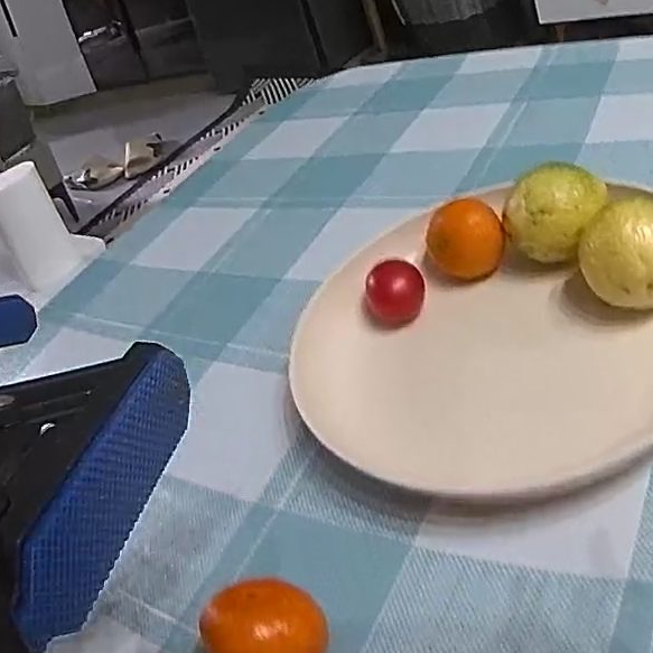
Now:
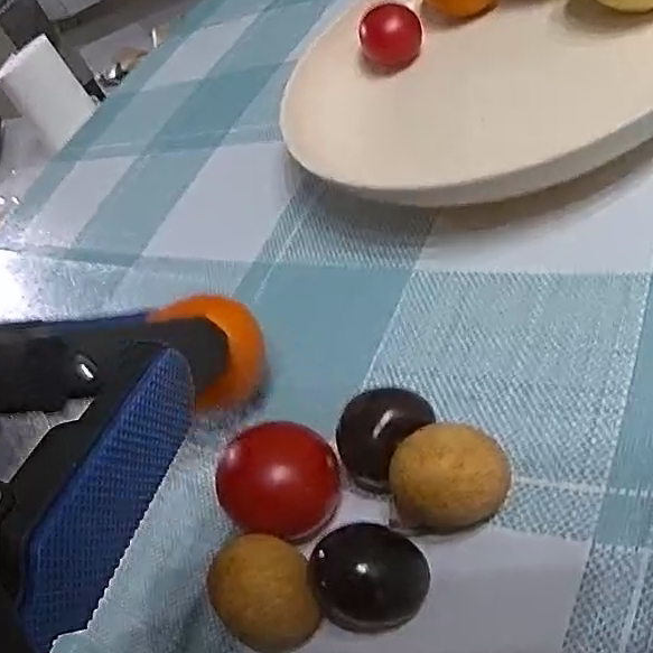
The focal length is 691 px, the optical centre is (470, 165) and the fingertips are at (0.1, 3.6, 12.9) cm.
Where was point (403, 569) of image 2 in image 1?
out of view
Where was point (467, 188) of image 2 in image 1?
[464, 492]
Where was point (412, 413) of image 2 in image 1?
out of view
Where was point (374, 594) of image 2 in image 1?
out of view
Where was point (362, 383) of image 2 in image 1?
[365, 645]
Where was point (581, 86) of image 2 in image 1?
[575, 395]
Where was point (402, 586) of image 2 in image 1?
out of view
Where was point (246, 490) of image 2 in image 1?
out of view
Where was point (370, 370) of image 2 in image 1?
[372, 633]
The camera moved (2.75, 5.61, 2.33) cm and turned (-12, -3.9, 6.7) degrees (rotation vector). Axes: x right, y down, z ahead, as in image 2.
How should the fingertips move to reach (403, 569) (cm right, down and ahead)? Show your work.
Same point in image 1: out of view, so can't triangulate
Depth by eye ≈ 13.4 cm
Right of the camera ≈ -1.5 cm
Down from the camera ≈ 9.0 cm
Offset = (right, down, depth) - fingertips = (-1.5, 9.0, 13.4) - (0.1, 3.6, 12.9) = (-1.6, 5.4, 0.5) cm
Is that point where the fingertips would close? no
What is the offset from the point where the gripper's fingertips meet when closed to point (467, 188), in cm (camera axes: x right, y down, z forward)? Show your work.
Same point in image 1: (464, 492)
Lens distortion: too large to triangulate
Depth by eye ≈ 21.0 cm
Right of the camera = (x - centre x) × depth / focal length = (467 - 470) × 21.0 / 691 = -0.1 cm
Down from the camera = (y - centre y) × depth / focal length = (188 - 165) × 21.0 / 691 = 0.7 cm
Offset = (right, down, depth) - fingertips = (-0.1, 0.7, 21.0) - (0.1, 3.6, 12.9) = (-0.2, -2.9, 8.1) cm
Is that point where the fingertips would close? no
